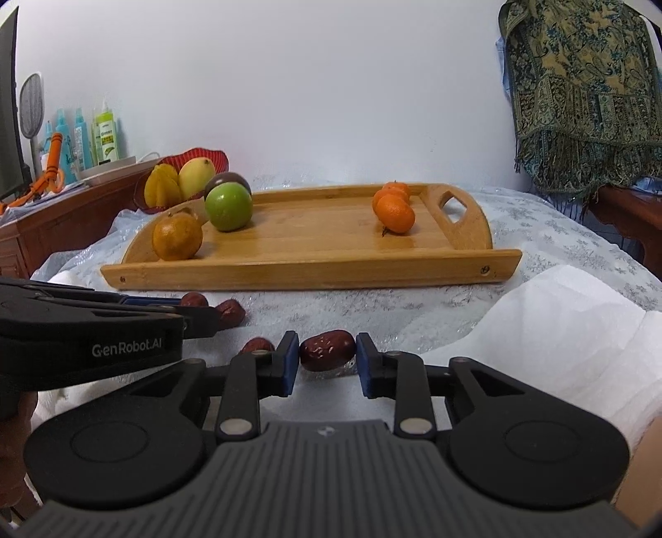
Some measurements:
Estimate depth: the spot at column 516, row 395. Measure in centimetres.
It's 6.1 centimetres away.
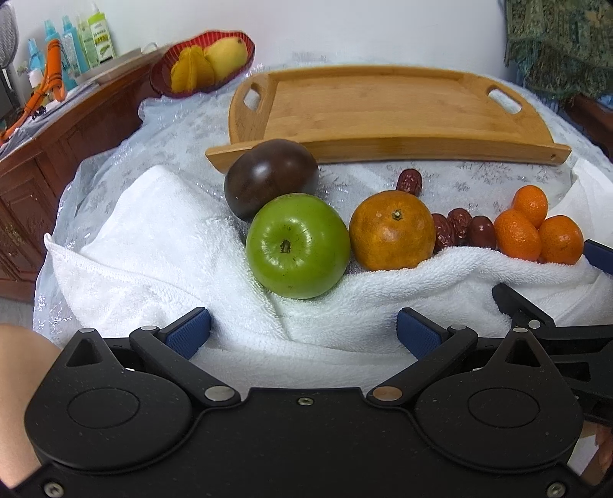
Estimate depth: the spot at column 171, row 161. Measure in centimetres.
It's 29.4 centimetres away.
